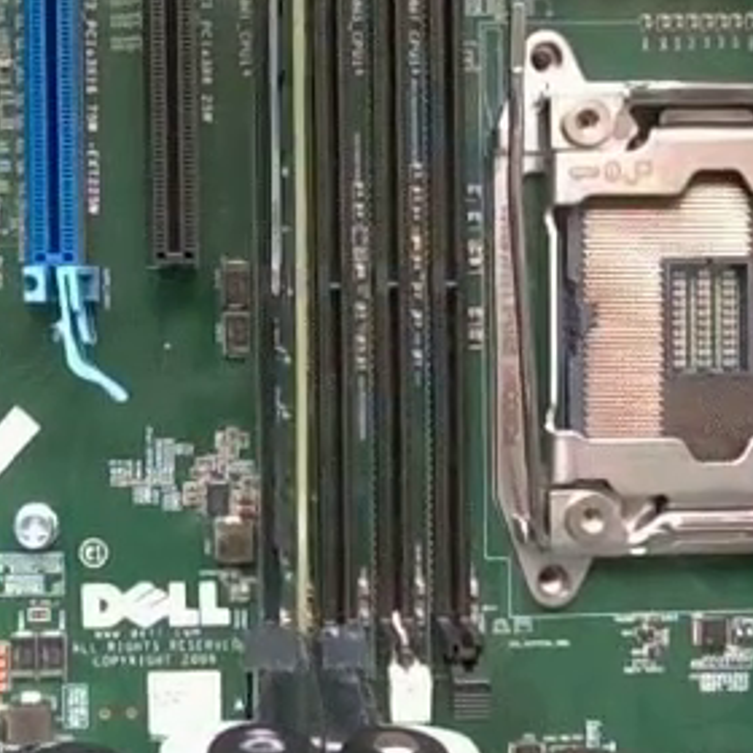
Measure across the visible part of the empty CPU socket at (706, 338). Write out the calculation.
Physical size: about 8.3 cm
Opposite edges: (702, 81), (711, 552)
Size in pixels = sqrt((711 - 702)^2 + (552 - 81)^2) = 471 px
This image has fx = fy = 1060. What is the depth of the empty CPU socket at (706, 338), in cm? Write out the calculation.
Distance from the camera = focal length * physical size / size in pixels = 1060 * 8.3 / 471 = 18.7 cm
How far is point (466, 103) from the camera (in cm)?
18.8
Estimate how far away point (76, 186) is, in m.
0.18
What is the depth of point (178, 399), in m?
0.19
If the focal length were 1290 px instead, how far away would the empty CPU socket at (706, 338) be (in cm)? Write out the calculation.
Distance from the camera = focal length * physical size / size in pixels = 1290 * 8.3 / 471 = 22.7 cm
